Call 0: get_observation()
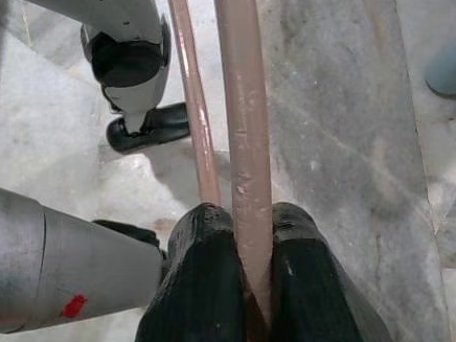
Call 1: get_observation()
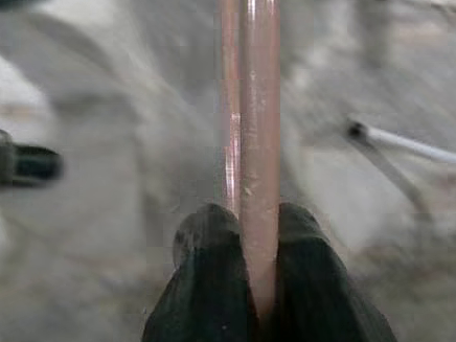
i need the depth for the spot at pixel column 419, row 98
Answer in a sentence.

The spot at pixel column 419, row 98 has a depth from the camera of 873 millimeters.

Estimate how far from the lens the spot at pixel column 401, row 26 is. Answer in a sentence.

Measured from the camera, the spot at pixel column 401, row 26 is 869 millimeters away.

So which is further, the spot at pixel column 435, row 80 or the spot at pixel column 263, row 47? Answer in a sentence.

Between the spot at pixel column 435, row 80 and the spot at pixel column 263, row 47, the one lying at greater depth is the spot at pixel column 435, row 80.

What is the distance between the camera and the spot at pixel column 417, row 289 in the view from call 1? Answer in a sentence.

In camera coordinates, the spot at pixel column 417, row 289 in the view from call 1 has a depth of 868 millimeters.

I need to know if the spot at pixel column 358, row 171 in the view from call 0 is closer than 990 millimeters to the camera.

Yes.

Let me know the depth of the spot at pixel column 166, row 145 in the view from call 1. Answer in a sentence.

Along the camera's viewing axis, the spot at pixel column 166, row 145 in the view from call 1 is 745 millimeters out.

